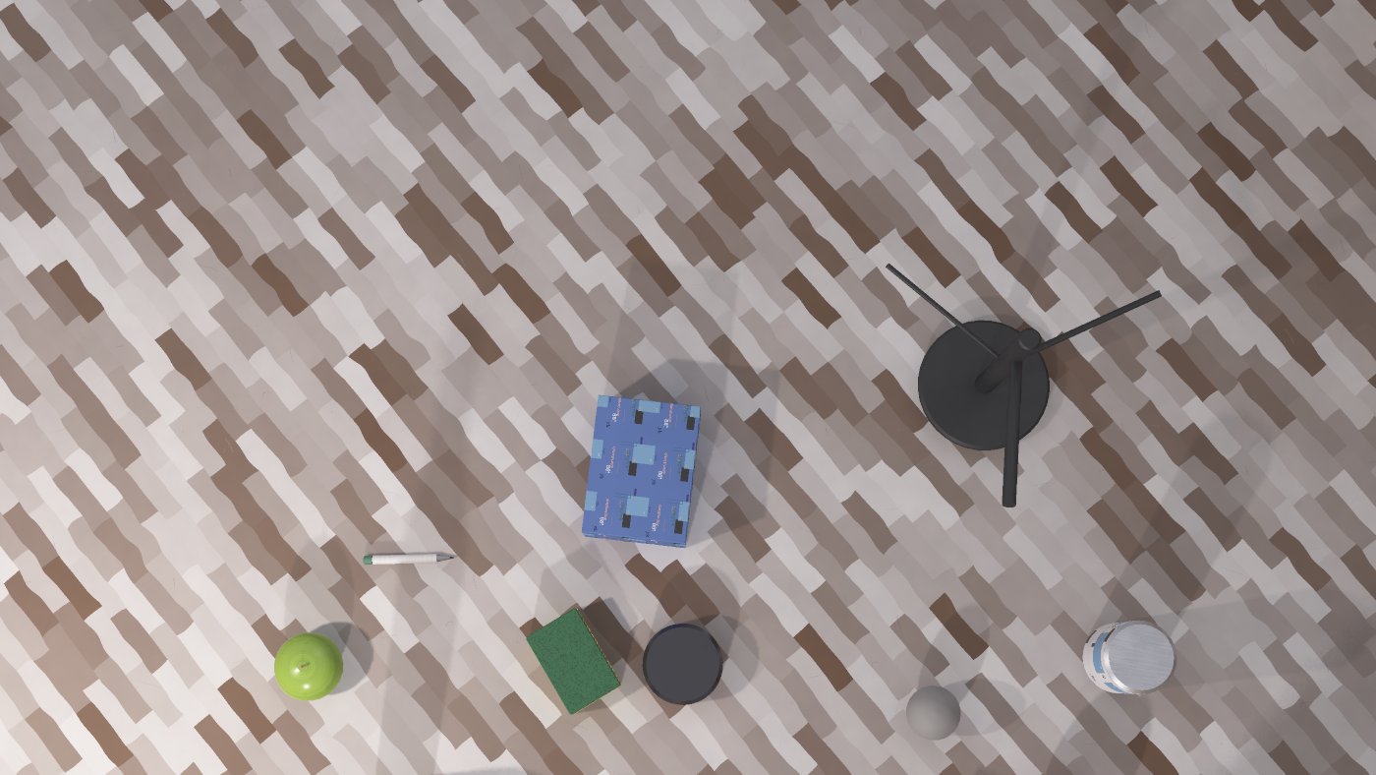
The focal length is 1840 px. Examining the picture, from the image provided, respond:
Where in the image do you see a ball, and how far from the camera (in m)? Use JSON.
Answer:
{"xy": [933, 712], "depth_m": 1.904}

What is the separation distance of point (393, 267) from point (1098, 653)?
862 mm

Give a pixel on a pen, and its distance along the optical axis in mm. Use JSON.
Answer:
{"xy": [404, 559], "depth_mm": 1977}

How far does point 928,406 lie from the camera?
2.00 metres

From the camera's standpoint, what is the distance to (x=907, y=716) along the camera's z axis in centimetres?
192.7

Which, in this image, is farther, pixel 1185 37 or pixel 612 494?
pixel 1185 37

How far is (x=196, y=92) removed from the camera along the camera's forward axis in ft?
6.78

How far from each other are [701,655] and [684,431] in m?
0.24

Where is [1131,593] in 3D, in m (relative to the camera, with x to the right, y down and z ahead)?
(0.477, 0.221, 1.979)

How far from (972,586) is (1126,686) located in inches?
8.05

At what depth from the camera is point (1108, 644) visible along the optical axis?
1.86m

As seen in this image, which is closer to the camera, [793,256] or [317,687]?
[317,687]

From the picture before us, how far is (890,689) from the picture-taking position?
1964mm

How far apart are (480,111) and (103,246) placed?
44.2 cm

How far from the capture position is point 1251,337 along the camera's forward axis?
202.2cm

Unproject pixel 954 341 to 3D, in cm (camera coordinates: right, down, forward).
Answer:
(29.1, -5.0, 200.7)

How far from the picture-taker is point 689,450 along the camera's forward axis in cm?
193.3

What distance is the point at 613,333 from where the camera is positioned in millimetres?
2024
